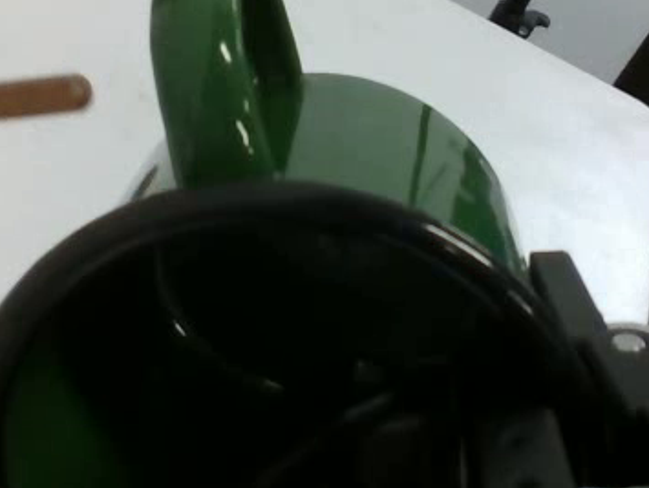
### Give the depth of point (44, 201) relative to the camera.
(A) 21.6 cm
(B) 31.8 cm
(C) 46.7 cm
(C)

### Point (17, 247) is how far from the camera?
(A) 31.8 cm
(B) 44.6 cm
(B)

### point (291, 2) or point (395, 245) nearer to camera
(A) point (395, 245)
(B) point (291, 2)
(A)

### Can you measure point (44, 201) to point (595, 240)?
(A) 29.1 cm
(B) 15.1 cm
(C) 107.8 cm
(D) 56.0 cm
(A)

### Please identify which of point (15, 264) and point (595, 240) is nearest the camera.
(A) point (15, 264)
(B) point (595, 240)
(A)

